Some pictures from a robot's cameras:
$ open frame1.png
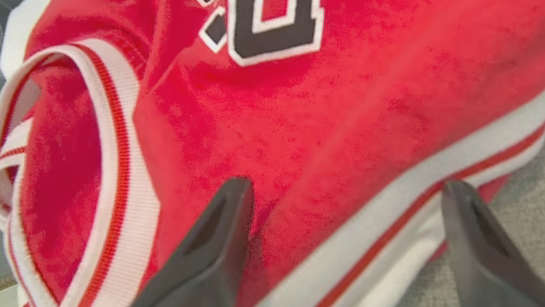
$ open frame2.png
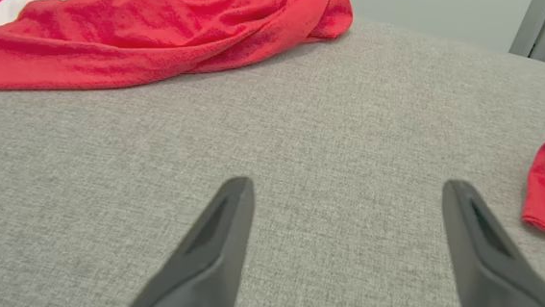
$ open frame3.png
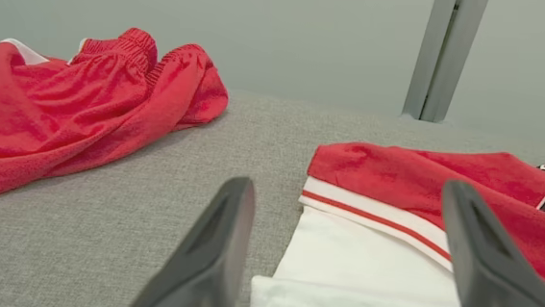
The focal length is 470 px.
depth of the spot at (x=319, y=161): 11.3 in.
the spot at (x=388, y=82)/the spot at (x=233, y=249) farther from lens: The spot at (x=388, y=82).
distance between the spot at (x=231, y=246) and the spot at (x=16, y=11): 31.5 in.
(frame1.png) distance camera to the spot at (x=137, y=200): 5.2 in.
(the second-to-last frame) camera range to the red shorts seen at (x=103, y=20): 12.0 in.
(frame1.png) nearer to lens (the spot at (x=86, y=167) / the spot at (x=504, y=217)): The spot at (x=504, y=217).
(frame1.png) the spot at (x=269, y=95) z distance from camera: 4.9 in.
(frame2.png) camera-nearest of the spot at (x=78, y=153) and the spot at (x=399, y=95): The spot at (x=78, y=153).
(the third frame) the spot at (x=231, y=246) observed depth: 3.4 in.
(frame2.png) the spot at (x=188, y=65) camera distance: 11.5 in.
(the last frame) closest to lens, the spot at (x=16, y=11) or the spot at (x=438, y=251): The spot at (x=438, y=251).
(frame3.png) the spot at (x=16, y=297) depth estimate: 8.9 in.
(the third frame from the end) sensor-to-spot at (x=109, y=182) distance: 5.3 in.
